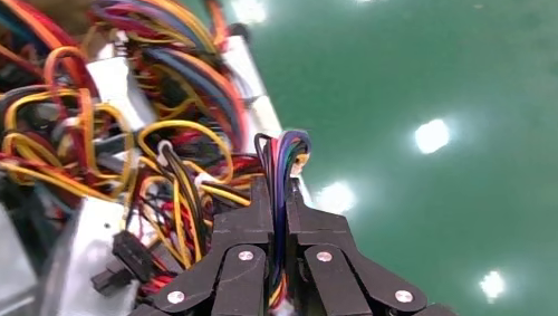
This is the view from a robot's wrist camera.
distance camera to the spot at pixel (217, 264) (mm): 113
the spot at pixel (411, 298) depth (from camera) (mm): 102
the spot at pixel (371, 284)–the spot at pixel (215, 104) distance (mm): 311
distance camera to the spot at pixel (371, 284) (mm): 107
